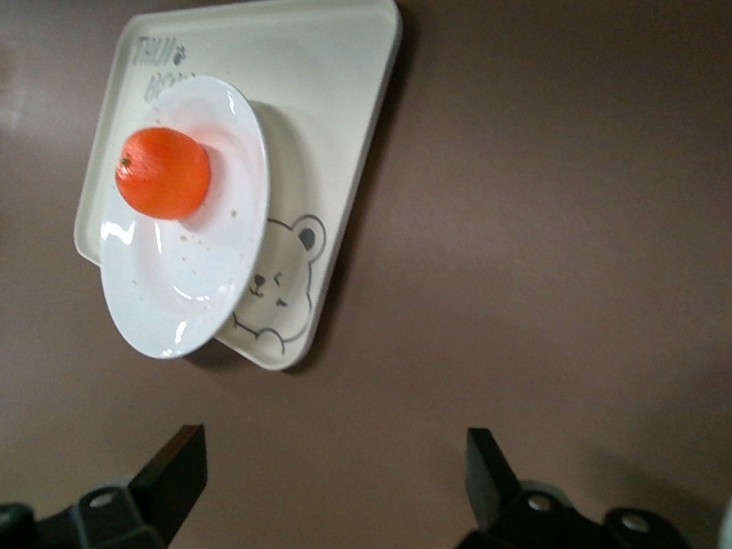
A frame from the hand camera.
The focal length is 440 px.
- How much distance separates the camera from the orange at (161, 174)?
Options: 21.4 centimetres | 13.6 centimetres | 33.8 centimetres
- 33.8 centimetres
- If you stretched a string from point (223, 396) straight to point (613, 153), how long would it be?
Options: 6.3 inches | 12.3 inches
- 12.3 inches
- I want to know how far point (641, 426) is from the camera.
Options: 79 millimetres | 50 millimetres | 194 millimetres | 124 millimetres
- 194 millimetres
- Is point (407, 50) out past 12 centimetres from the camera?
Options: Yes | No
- Yes
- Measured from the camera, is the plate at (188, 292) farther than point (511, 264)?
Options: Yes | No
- Yes
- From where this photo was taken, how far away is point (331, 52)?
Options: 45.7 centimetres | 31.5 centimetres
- 31.5 centimetres
